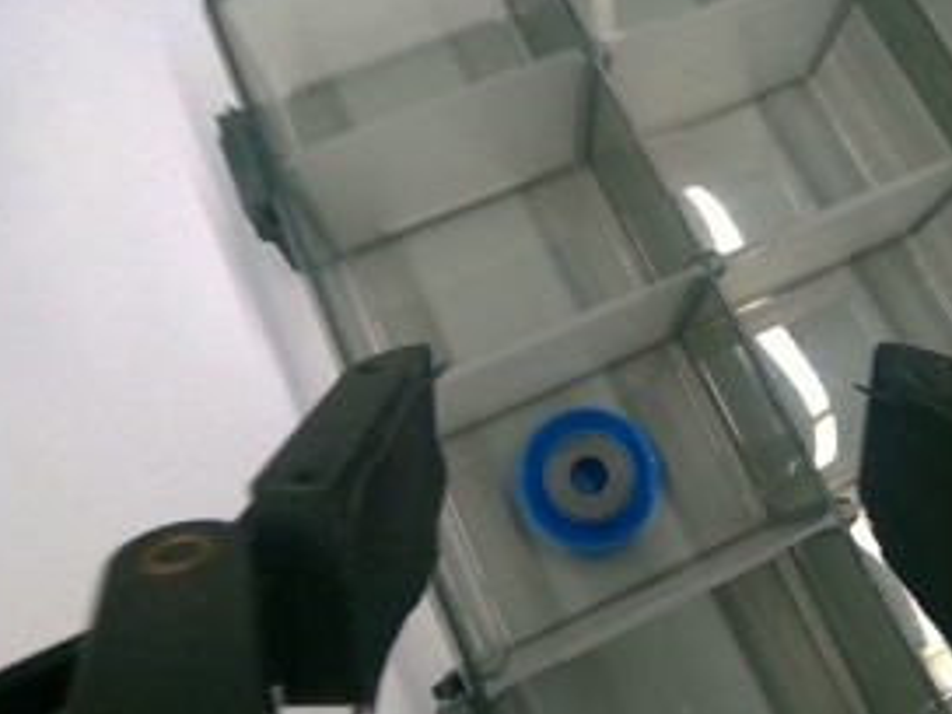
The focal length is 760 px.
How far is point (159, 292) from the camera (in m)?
0.173
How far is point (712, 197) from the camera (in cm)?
18.6
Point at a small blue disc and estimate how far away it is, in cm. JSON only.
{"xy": [586, 467], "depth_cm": 16.1}
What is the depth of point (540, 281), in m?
0.178
